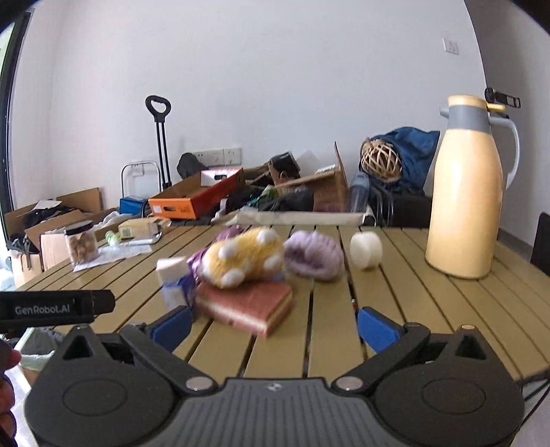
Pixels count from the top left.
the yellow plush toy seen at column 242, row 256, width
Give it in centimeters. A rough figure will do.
5 centimeters
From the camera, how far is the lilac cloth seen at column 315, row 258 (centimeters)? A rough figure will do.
38 centimeters
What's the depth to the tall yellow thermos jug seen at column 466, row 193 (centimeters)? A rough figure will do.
32 centimeters
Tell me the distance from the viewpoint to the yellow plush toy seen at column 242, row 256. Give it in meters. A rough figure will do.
0.29 meters
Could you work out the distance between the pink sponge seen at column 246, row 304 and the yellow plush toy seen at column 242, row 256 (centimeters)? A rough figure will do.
6 centimeters
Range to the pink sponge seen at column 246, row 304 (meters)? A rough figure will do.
0.27 meters
